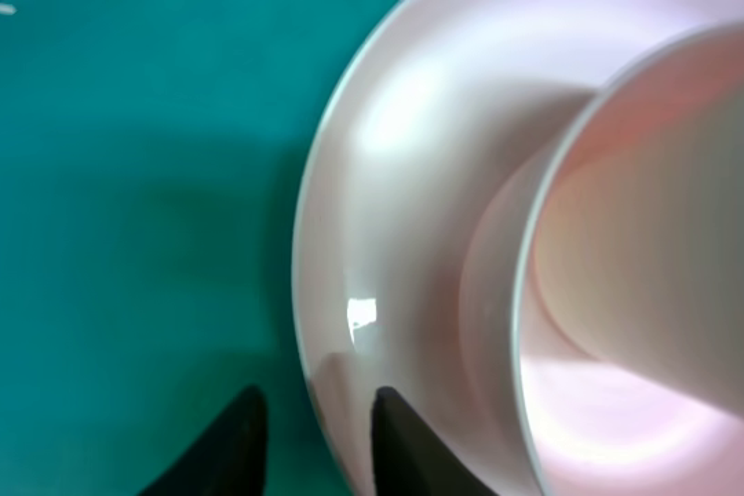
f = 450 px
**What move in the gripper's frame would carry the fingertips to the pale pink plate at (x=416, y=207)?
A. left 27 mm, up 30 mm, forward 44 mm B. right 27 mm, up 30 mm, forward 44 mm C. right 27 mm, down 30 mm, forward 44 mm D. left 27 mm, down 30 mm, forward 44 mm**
B.

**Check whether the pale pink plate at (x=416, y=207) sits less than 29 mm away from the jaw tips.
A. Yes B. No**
B.

